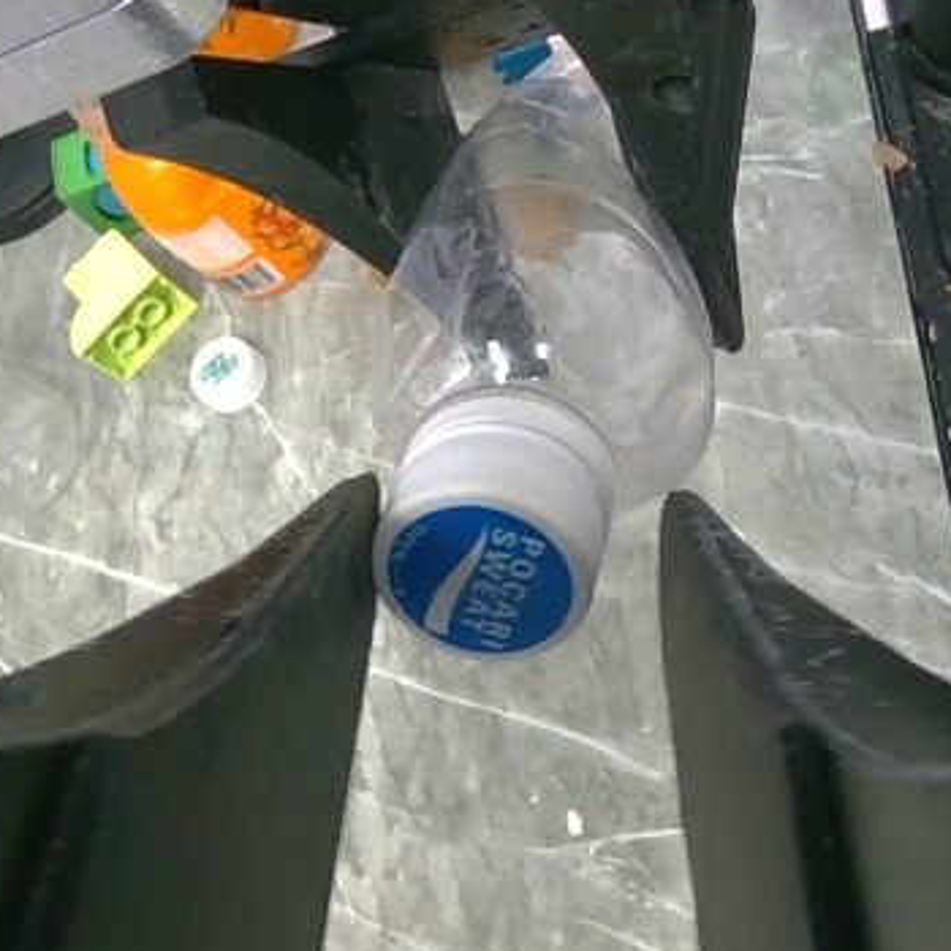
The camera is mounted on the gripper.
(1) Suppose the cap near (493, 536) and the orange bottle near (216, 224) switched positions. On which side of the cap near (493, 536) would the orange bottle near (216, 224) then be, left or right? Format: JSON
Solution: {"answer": "right"}
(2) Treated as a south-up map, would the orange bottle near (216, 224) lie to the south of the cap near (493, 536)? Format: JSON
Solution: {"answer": "yes"}
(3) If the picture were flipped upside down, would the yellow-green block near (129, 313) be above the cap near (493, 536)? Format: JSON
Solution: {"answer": "no"}
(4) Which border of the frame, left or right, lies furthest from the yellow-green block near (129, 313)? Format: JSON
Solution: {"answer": "right"}
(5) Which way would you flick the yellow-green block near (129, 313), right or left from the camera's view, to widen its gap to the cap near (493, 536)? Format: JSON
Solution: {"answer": "left"}
